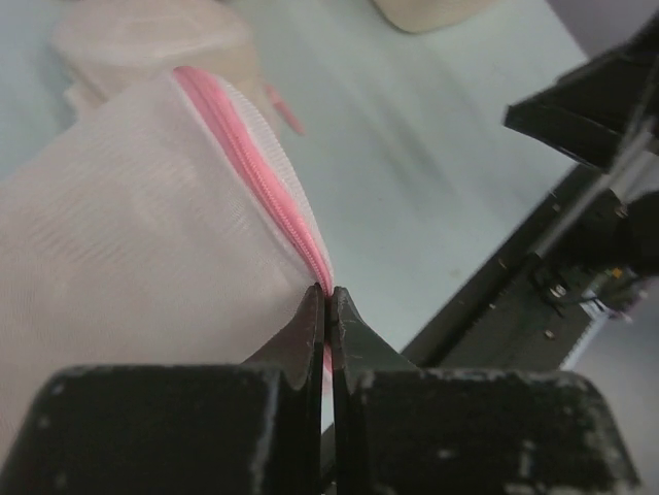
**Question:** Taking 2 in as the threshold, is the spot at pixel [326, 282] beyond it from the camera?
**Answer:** Yes

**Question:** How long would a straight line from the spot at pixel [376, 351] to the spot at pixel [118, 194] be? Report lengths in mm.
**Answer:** My estimate is 124 mm.

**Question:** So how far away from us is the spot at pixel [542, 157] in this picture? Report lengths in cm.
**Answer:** Somewhere near 53.2 cm.

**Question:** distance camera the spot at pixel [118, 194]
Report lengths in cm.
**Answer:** 15.6 cm, roughly.

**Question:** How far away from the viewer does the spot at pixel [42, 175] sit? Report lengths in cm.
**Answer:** Roughly 15.6 cm.

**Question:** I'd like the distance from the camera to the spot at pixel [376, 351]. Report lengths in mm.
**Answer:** Somewhere near 87 mm.

